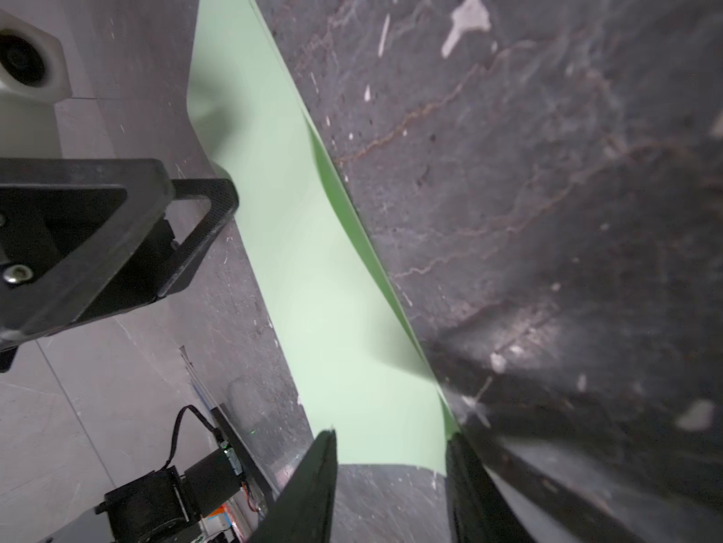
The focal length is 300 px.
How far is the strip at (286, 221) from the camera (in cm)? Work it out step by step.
True size ≈ 20.7 cm
Edges: (196, 31), (401, 464)
Size in the image = √((401 − 196)² + (464 − 31)²) = 479 px
Distance from the camera = focal length × true size ÷ size in the image = 300 × 20.7 ÷ 479 = 13.0 cm
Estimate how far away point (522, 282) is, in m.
0.068
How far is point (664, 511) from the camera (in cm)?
6.1
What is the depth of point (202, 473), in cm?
39.8
